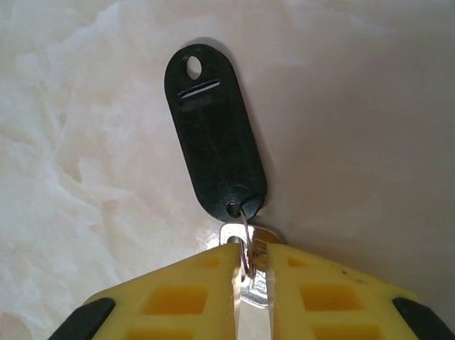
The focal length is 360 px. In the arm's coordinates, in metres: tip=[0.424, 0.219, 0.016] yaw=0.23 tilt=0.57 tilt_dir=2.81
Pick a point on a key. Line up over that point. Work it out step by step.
Key: at (254, 281)
Spot straight below the gripper: (259, 256)
Error right in the picture ≈ -0.002 m
Error up in the picture ≈ -0.008 m
Picture right, in the arm's axes = (cos(yaw), sin(yaw)) = (cos(0.23), sin(0.23)) = (0.974, 0.228)
Picture up, in the arm's axes = (-sin(yaw), cos(yaw)) = (-0.228, 0.974)
Move = error right · picture right + error up · picture up = -0.002 · (0.974, 0.228) + (-0.008) · (-0.228, 0.974) = (0.000, -0.008) m
Target = tip + move = (0.424, 0.219) + (0.000, -0.008) = (0.424, 0.211) m
Distance to move = √(0.000² + (-0.008)²) = 0.008 m
Lined up already (within 0.02 m)? 0.008 < 0.02, so yes
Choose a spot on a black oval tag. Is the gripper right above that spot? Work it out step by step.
Black oval tag: at (215, 136)
Spot straight below the gripper: (259, 256)
Error right in the picture ≈ -0.012 m
Error up in the picture ≈ 0.033 m
Picture right, in the arm's axes = (cos(yaw), sin(yaw)) = (cos(0.23), sin(0.23)) = (0.974, 0.228)
Picture up, in the arm's axes = (-sin(yaw), cos(yaw)) = (-0.228, 0.974)
Move = error right · picture right + error up · picture up = -0.012 · (0.974, 0.228) + 0.033 · (-0.228, 0.974) = (-0.019, 0.029) m
Target = tip + move = (0.424, 0.219) + (-0.019, 0.029) = (0.405, 0.248) m
Distance to move = √((-0.019)² + 0.029²) = 0.035 m
Lined up (within 0.02 m)? 0.035 ≥ 0.02, so no
